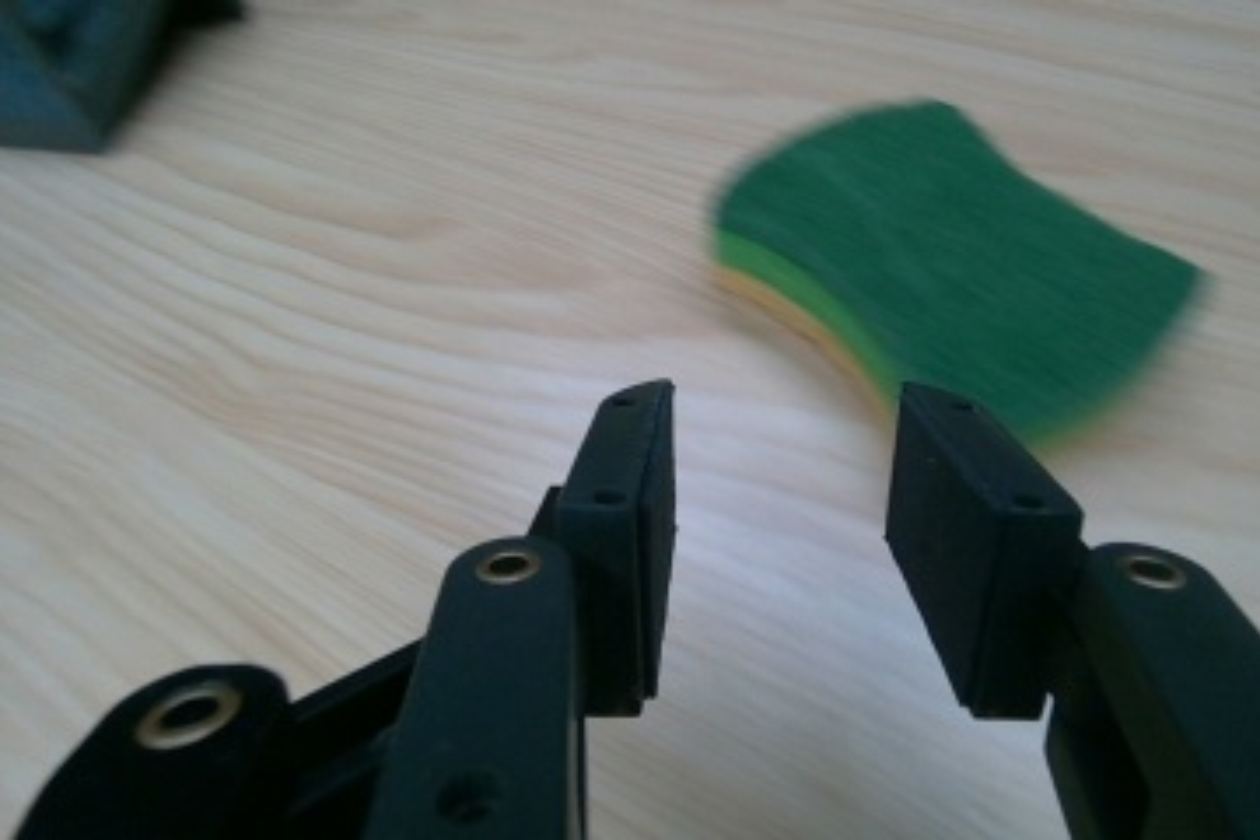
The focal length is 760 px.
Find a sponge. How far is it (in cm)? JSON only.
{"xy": [960, 292], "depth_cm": 16.3}
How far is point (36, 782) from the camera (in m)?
0.139
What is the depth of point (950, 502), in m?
0.084
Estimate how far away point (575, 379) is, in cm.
18.7
